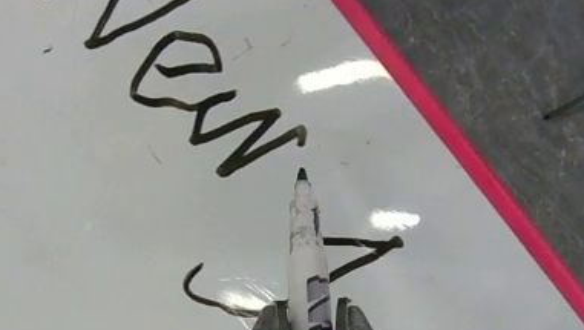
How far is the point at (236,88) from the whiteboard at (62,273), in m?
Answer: 0.108m
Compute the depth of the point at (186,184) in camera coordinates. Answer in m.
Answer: 0.235m
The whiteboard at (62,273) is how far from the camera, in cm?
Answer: 26.3cm
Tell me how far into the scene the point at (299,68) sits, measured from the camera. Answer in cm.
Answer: 21.2cm
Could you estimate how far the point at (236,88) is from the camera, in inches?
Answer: 8.7in
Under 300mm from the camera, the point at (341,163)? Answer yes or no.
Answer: Yes
